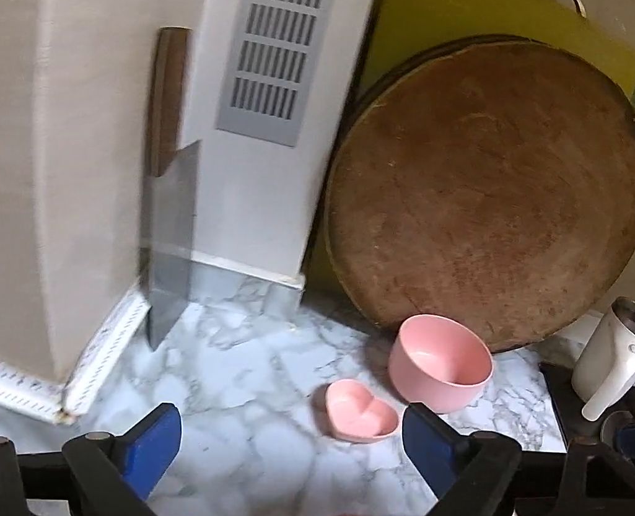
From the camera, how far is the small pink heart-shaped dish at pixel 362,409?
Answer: Approximately 441 millimeters.
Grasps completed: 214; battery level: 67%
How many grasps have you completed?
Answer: I have completed 214 grasps.
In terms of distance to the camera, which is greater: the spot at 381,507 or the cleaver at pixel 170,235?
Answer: The cleaver at pixel 170,235.
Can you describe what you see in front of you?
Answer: I see a marble-patterned countertop with two pink dishes on it and a large round brown board leaning against the wall behind them. A blade with a wooden handle stands upright on the left, near a white panel with a grey vent. Part of a white, handled container shows at the right edge, and my two gripper fingers are at the bottom.
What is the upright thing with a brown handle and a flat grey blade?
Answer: A cleaver
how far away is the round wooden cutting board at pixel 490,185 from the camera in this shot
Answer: Approximately 437 millimeters.
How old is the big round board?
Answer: I can't tell its age just from looking at it.
